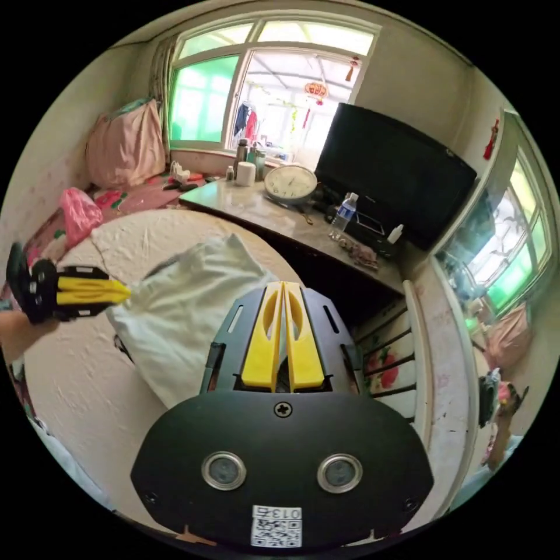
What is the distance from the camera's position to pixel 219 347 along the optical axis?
0.234ft

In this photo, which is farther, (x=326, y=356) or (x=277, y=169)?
(x=277, y=169)

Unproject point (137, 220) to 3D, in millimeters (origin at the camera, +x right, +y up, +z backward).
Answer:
(-659, 296, -565)

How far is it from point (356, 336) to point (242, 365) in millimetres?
1014

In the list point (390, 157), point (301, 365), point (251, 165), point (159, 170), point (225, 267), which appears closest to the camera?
point (301, 365)

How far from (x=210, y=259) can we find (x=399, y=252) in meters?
0.971

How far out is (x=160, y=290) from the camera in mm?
242

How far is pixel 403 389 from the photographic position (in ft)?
1.316

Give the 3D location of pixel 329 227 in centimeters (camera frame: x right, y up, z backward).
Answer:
(24.3, 26.9, -72.8)

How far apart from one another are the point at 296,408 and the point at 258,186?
1.139 m

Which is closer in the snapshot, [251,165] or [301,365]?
[301,365]

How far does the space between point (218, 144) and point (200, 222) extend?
97.6cm

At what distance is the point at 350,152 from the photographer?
65.8 centimetres

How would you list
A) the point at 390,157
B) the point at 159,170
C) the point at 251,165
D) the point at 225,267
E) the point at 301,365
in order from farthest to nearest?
the point at 159,170 → the point at 251,165 → the point at 390,157 → the point at 225,267 → the point at 301,365

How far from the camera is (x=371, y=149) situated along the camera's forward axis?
0.579 meters

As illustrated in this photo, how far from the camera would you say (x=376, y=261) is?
674 mm

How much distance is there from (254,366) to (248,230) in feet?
2.288

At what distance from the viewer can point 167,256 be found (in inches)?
19.57

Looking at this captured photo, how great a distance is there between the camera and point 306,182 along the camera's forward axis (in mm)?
832

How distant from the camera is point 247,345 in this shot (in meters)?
0.072

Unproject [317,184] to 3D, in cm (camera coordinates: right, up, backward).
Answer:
(21.9, 56.7, -81.8)

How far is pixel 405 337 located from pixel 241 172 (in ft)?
3.937
